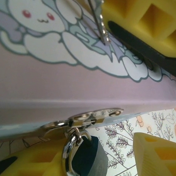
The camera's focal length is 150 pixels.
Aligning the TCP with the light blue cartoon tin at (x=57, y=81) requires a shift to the left.
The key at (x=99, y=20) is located 7.2 cm from the end effector's fingertips.
